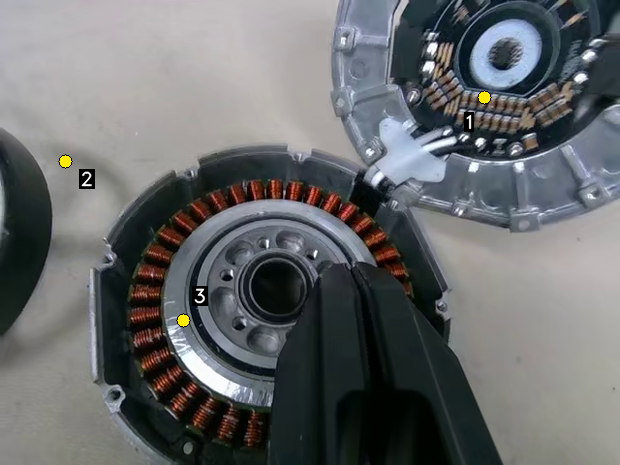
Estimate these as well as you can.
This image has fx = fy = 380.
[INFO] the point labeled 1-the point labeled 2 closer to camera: the point labeled 1
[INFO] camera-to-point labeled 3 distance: 98mm
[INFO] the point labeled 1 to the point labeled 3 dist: 99mm
